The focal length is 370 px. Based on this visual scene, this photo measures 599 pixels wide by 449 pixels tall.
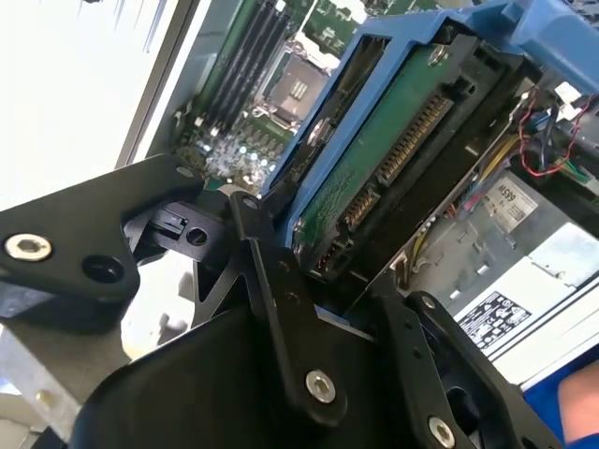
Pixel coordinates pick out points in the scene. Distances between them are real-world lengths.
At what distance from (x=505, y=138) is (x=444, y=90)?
1.109ft

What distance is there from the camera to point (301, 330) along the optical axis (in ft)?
0.248

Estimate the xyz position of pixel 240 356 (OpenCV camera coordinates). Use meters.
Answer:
(-0.011, 0.026, 0.072)

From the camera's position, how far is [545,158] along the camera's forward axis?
36.0 centimetres

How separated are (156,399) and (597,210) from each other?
1.413 feet

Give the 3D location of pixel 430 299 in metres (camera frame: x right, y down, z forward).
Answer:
(0.044, 0.026, 0.123)

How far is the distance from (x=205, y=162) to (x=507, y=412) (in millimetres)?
429

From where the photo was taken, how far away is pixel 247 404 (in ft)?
0.213

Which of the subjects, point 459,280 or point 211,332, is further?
point 459,280

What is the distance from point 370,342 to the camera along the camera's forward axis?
94mm

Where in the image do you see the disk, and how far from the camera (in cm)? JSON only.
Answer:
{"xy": [374, 159], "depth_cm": 10.7}

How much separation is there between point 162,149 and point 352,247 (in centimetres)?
33.2

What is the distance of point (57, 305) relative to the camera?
62mm

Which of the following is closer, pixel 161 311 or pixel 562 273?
pixel 562 273

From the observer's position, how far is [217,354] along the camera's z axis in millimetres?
70

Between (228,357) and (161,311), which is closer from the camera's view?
(228,357)

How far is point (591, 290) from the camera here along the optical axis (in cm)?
33.9

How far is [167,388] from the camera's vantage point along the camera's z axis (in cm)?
6.0
